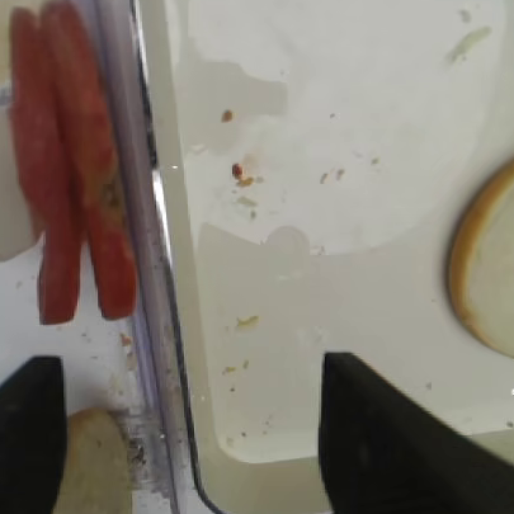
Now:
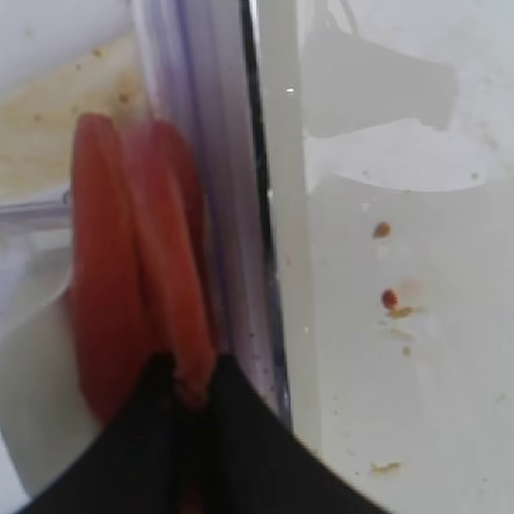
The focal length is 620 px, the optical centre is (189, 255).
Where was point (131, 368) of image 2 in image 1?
[56, 165]
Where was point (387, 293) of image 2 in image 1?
[235, 166]
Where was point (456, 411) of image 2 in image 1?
[292, 265]
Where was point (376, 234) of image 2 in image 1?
[223, 118]
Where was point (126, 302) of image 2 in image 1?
[52, 119]
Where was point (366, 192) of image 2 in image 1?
[213, 87]
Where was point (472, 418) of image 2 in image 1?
[304, 269]
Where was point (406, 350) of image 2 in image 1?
[252, 214]
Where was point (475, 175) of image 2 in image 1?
[282, 73]
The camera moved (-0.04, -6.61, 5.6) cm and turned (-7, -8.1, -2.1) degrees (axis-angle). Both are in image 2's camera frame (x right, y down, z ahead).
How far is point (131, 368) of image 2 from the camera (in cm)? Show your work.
In image 1: (56, 165)
Lens distortion: small
Without the rotation = (56, 165) rotated by (7, 8.1, 2.1) degrees = (148, 85)
Disparity in y = 85 - 368 = -283 px
Pixels from centre = 85 - 255 = -170 px
Depth = (focal length × move down - pixels from centre × move ahead) / disparity = (620 × (-6.61) - (-170) × 5.6) / (-283) = (-4098.2 - (-952)) / (-283) = -3146.2 / (-283) = 11.1 cm
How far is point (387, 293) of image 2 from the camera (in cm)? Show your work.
In image 1: (235, 166)
Lens distortion: small
Without the rotation = (235, 166) rotated by (7, 8.1, 2.1) degrees = (332, 87)
Disparity in y = 87 - 293 = -206 px
Pixels from centre = 87 - 255 = -168 px
Depth = (focal length × move down - pixels from centre × move ahead) / disparity = (620 × (-6.61) - (-168) × 5.6) / (-206) = (-4098.2 - (-940.8)) / (-206) = -3157.4 / (-206) = 15.3 cm
